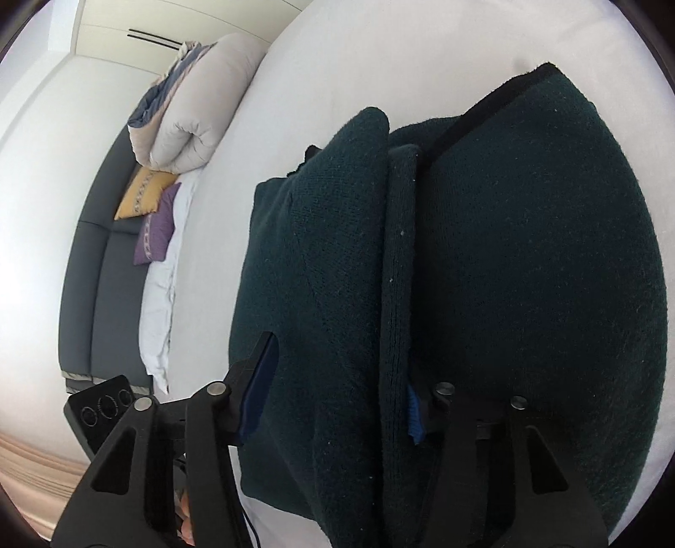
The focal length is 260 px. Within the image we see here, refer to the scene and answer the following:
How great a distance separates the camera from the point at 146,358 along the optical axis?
3.218ft

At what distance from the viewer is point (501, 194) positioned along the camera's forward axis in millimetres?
109

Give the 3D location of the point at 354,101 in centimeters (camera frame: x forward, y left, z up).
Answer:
(22.5, -1.6, 17.7)

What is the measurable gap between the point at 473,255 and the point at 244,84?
113.6 cm

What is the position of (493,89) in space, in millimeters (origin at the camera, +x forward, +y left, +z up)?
(113, -98, 117)

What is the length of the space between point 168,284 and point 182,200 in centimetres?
39.4

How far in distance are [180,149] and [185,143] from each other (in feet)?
0.192

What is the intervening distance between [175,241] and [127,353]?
793mm

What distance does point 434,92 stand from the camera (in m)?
0.150

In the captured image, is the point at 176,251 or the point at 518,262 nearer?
the point at 518,262

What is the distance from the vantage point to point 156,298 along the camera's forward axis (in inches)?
39.80

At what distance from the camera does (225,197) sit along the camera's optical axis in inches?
20.53

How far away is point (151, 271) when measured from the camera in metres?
1.098

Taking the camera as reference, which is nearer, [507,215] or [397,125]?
[507,215]

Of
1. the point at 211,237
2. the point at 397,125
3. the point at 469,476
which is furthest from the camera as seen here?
the point at 211,237

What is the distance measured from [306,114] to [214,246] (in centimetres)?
32.1

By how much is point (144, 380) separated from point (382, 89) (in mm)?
1725

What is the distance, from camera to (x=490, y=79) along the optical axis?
0.115 meters

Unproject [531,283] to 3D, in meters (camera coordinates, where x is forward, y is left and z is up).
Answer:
(0.094, -0.086, -0.004)

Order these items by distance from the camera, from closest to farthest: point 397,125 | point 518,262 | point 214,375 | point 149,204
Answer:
point 518,262
point 397,125
point 214,375
point 149,204

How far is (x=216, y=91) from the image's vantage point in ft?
2.432

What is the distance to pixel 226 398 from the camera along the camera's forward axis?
74 millimetres
